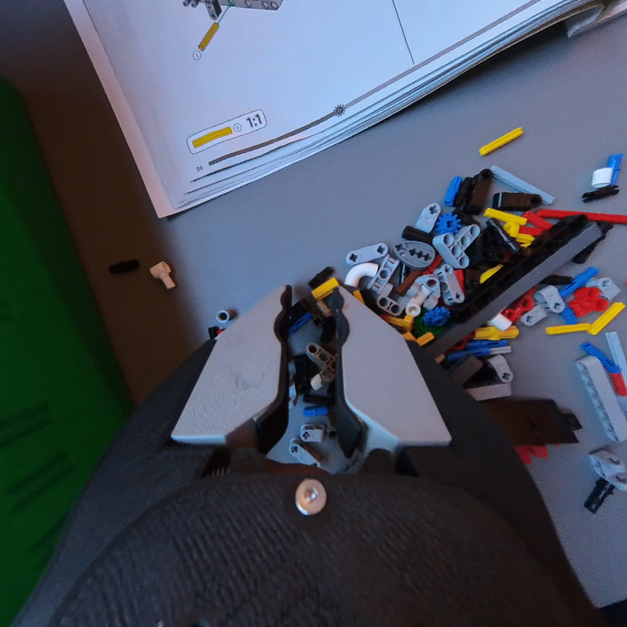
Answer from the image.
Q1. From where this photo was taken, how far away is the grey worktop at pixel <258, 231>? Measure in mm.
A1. Roughly 157 millimeters.

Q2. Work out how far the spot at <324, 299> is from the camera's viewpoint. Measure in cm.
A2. The depth is 15.7 centimeters.

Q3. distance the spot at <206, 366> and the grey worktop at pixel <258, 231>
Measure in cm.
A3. Looks like 10.0 centimeters.

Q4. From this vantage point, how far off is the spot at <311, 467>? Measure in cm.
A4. Looks like 16.8 centimeters.

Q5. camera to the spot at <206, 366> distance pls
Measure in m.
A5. About 0.083 meters.

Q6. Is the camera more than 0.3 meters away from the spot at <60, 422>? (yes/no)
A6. No.

